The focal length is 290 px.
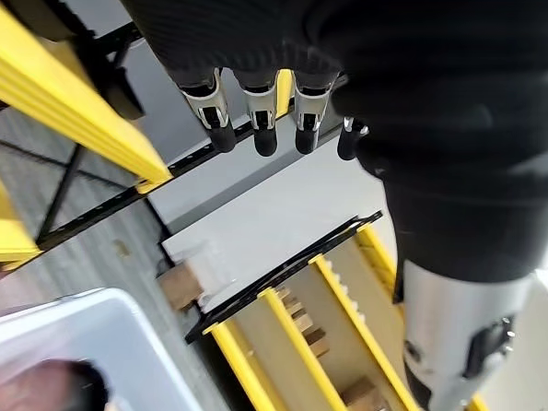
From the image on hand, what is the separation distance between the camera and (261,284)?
5.296 feet

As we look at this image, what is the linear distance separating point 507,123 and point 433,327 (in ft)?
0.16

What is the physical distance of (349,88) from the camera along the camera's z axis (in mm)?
65

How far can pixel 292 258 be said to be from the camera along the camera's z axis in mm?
1745

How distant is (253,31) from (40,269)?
1.03 metres

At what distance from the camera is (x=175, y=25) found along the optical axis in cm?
7.5

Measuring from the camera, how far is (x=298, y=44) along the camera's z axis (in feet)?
0.23

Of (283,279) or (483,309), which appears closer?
(483,309)

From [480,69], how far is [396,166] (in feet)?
0.07

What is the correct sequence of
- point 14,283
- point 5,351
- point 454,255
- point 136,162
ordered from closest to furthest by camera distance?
point 454,255, point 5,351, point 136,162, point 14,283

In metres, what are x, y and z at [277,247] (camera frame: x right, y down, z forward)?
(0.022, 0.260, 1.762)

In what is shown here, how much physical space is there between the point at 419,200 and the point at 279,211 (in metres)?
1.77

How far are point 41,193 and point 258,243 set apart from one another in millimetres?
1065

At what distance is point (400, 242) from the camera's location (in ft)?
0.24

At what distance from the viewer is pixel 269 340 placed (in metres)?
1.47

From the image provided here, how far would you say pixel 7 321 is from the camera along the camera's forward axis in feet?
0.70

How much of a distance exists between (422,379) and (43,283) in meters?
1.02

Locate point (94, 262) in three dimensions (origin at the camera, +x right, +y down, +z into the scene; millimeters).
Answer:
(-669, 213, 1077)

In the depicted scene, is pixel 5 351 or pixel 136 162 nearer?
pixel 5 351

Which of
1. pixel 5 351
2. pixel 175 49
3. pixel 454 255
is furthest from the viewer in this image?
pixel 5 351

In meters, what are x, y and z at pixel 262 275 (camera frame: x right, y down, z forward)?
(-0.073, 0.419, 1.707)

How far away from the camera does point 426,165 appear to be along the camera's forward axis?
0.06 m

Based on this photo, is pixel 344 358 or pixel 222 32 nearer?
pixel 222 32
